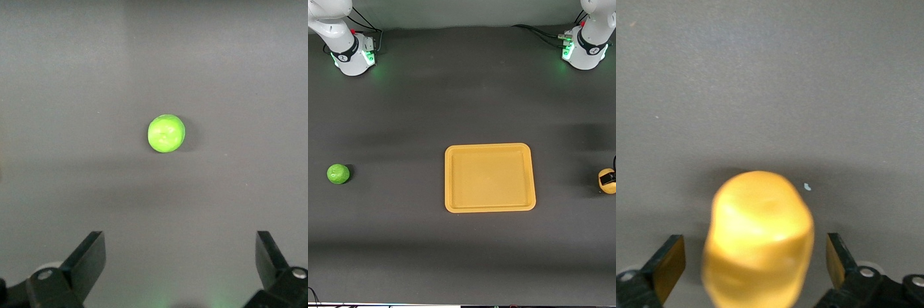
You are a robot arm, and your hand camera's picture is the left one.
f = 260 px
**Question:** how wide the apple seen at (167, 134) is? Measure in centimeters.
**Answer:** 7.5 cm

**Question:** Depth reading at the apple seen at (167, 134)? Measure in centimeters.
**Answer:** 49.4 cm

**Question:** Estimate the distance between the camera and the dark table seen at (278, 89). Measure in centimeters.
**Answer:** 53.8 cm

